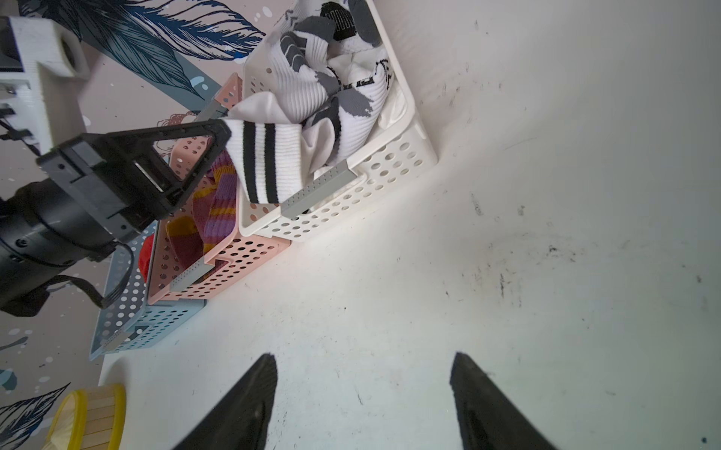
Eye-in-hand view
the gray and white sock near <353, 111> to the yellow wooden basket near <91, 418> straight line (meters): 0.652
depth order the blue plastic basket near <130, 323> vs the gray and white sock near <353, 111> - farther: blue plastic basket
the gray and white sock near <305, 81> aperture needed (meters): 0.071
